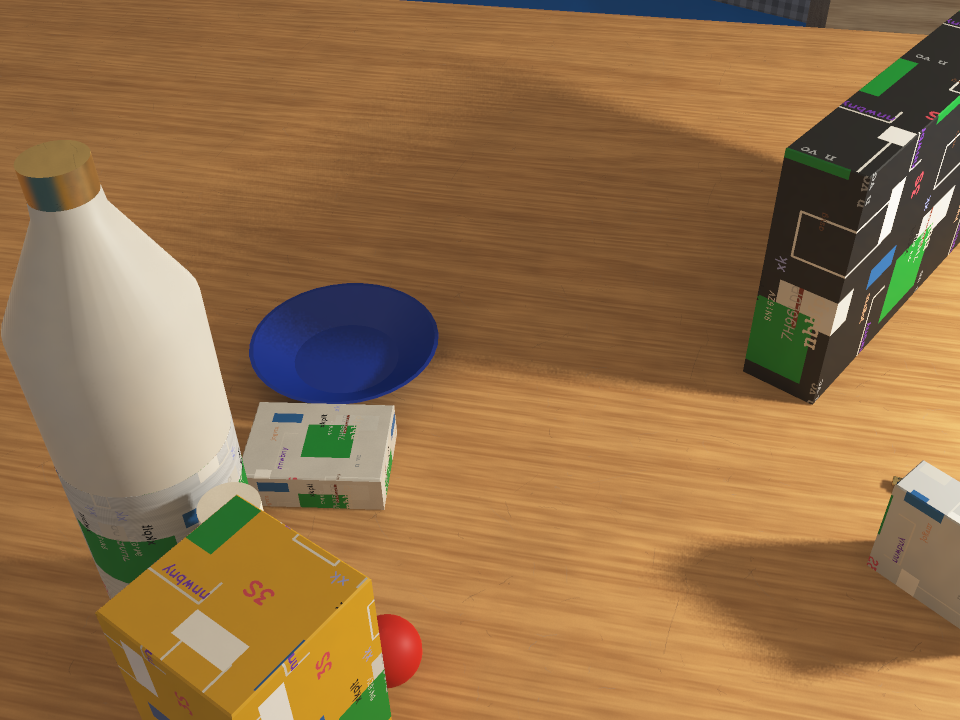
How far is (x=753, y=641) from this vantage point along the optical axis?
606 millimetres

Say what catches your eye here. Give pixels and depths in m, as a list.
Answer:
- plate (343, 343): 0.810 m
- box (321, 454): 0.687 m

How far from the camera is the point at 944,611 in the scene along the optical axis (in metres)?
0.612

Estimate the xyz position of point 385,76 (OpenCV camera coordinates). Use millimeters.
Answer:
(-105, -314, 1161)

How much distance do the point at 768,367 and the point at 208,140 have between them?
2.015 feet

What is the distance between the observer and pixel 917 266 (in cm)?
81.7

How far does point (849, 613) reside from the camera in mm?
619

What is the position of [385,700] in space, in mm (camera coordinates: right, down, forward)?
(-39, 140, 431)

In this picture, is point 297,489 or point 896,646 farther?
point 297,489

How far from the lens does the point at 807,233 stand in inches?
26.74

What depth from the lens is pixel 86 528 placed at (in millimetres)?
523

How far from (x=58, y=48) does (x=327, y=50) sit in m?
0.321

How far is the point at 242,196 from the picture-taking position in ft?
3.217

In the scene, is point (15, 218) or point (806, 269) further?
point (15, 218)

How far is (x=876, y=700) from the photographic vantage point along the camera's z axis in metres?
0.576

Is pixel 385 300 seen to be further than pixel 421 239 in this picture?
No

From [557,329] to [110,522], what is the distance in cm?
41.0

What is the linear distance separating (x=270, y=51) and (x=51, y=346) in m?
0.854
